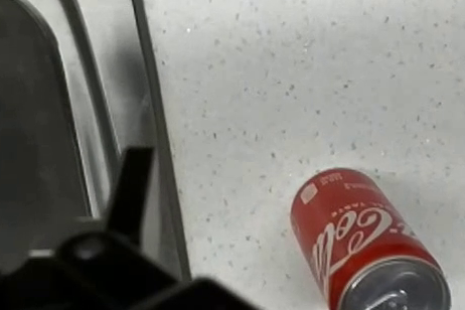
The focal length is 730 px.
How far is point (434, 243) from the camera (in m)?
0.454
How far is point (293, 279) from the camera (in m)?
0.450
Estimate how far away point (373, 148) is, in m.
0.431
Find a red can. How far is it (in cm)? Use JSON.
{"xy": [362, 237], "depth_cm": 35.2}
